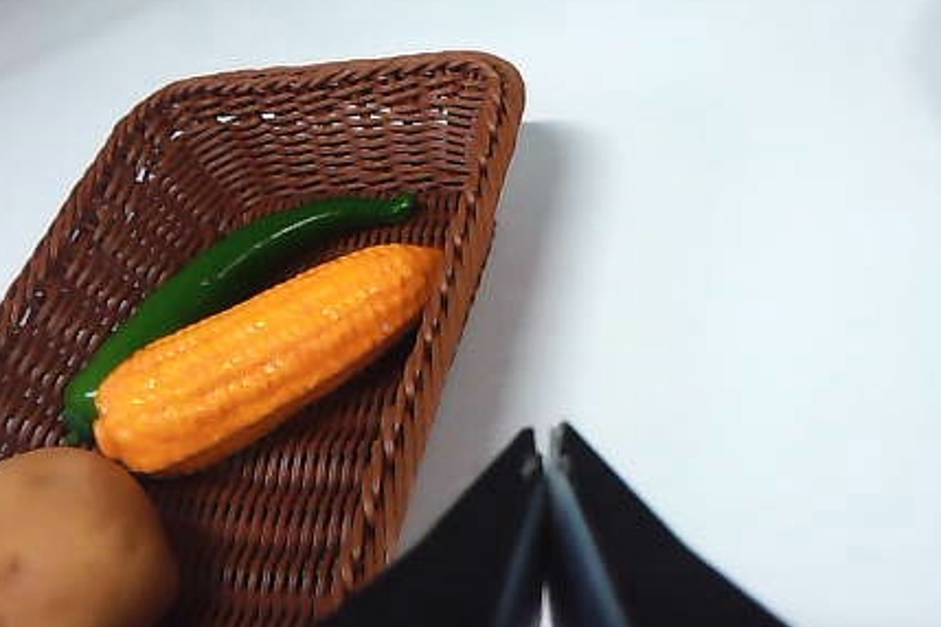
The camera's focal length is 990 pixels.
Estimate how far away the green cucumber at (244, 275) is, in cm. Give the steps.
Physical span ≈ 14.1 cm
Opposite edges: (64, 401), (358, 197)
Apparent span = √((358 − 64)² + (401 − 197)²) = 358 px
Distance = focal length × physical span ÷ apparent span = 990 × 14.1 ÷ 358 = 39.0 cm
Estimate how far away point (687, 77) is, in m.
0.487
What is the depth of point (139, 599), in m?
0.311
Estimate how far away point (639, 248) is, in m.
0.420
